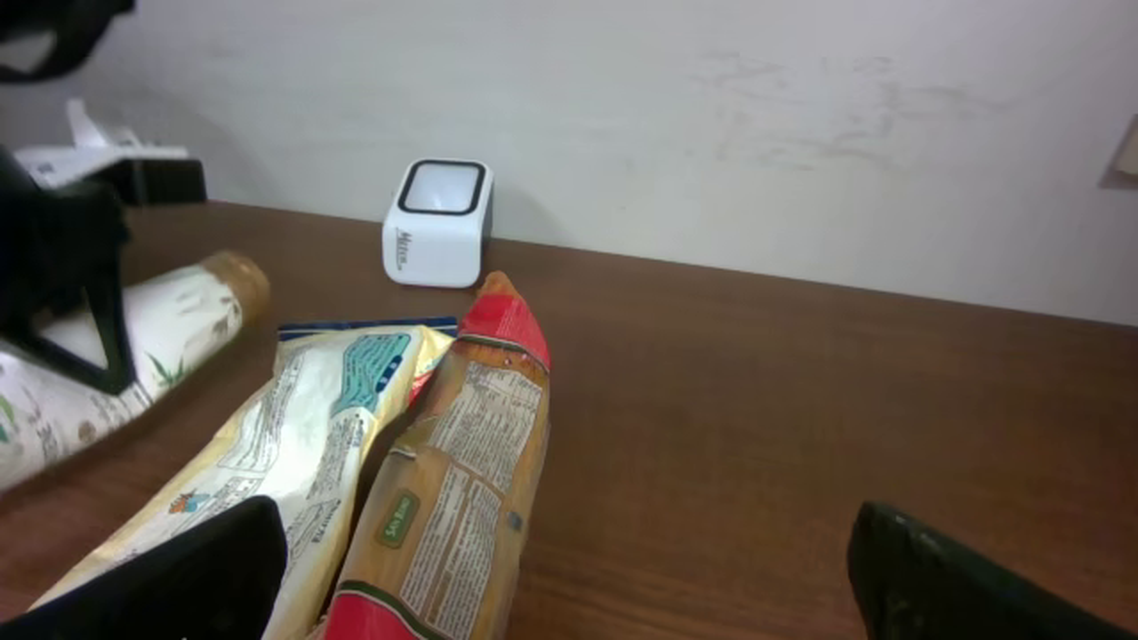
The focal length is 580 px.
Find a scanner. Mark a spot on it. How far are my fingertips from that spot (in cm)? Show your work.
Where the fingertips would meet: pixel (562, 529), depth ≈ 9.5 cm
Scanner: pixel (438, 217), depth ≈ 52.9 cm
Ahead = object depth − fingertip depth = 52.9 − 9.5 = 43.4 cm
Right of the fingertips ≈ -11.5 cm
Down from the fingertips ≈ -12.7 cm
Straight-line distance = √(ahead² + right² + down²) = √(43.4² + (-11.5)² + (-12.7)²) = 46.7 cm
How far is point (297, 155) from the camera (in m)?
0.67
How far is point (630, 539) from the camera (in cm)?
30.7
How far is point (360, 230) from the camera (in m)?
0.66
